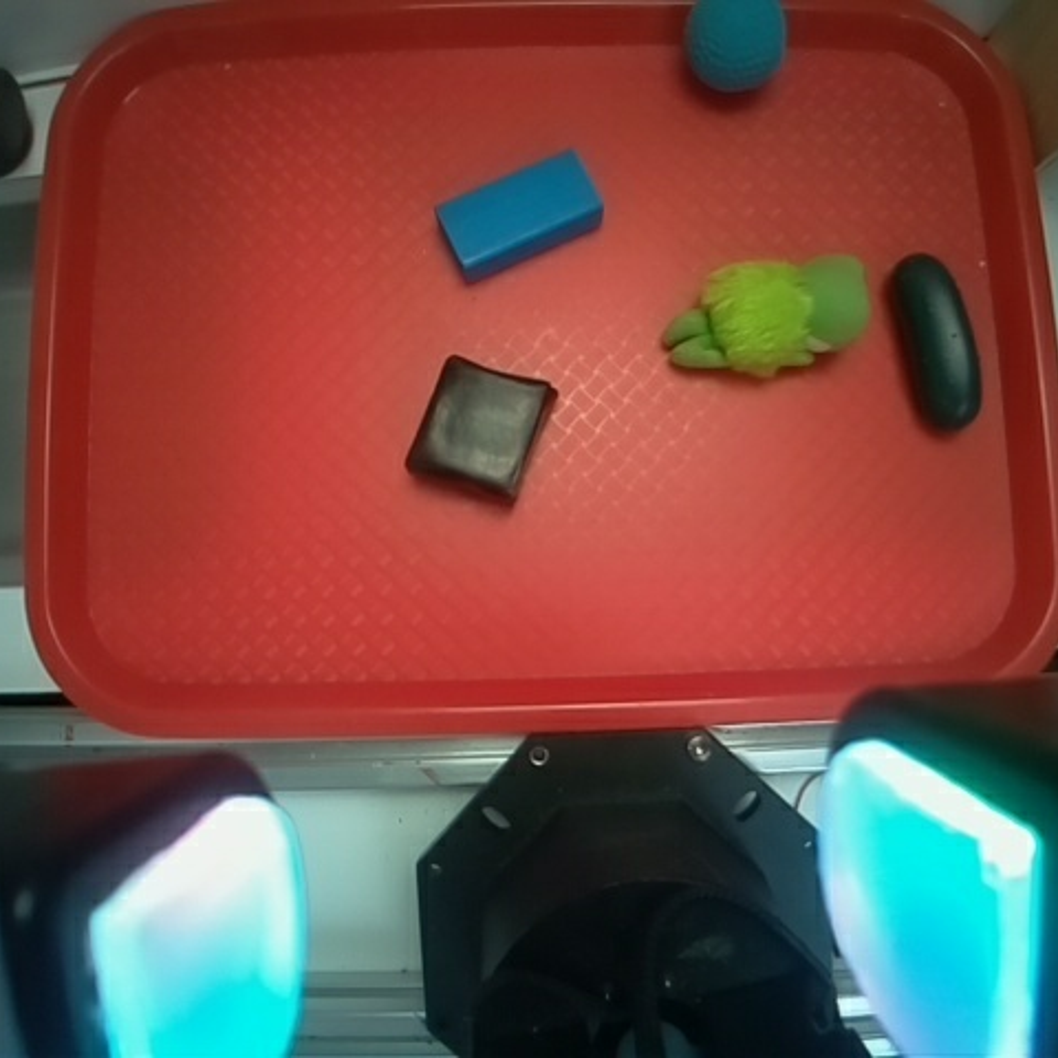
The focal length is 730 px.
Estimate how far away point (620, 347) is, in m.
0.294
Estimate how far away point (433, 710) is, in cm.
27.2
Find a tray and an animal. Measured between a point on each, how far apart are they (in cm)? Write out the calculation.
Tray: at (296, 640), depth ≈ 28.3 cm
Animal: at (770, 320), depth ≈ 26.7 cm
Gap across the image ≈ 21.8 cm
Depth gap = 28.3 − 26.7 = 1.6 cm
Distance = √(gap across the image² + depth gap²) = √(21.8² + 1.6²) = 21.9 cm
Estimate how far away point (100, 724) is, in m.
0.282
